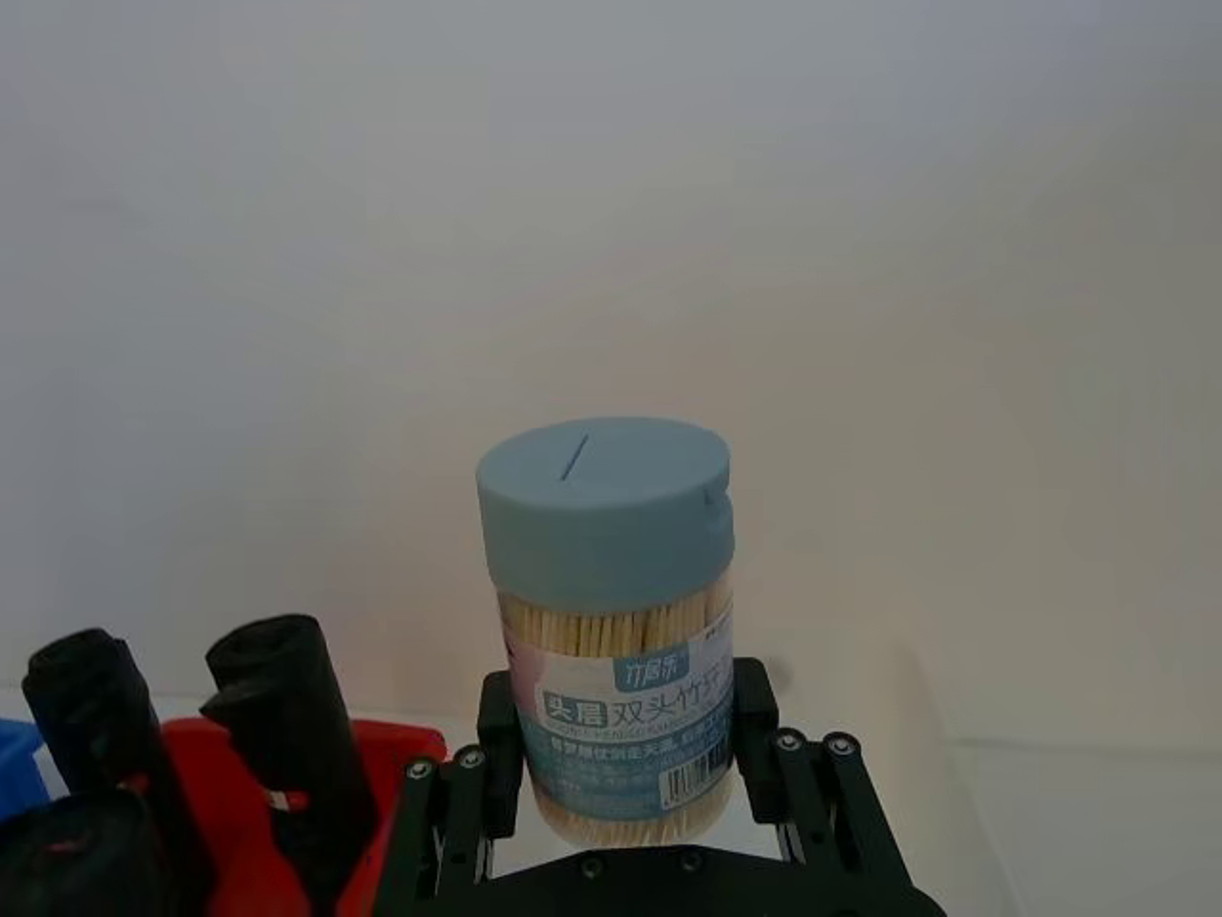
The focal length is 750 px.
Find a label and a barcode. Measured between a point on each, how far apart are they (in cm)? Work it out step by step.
Label: at (625, 734), depth ≈ 12.9 cm
Barcode: at (684, 782), depth ≈ 13.7 cm
Difference in the image plane ≈ 1.6 cm
Depth difference = 13.7 - 12.9 = 0.8 cm
Total distance = √(difference in the image plane² + depth difference²) = √(1.6² + 0.8²) = 1.8 cm
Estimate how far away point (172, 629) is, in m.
0.545
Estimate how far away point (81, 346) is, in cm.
46.7
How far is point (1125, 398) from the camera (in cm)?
36.1
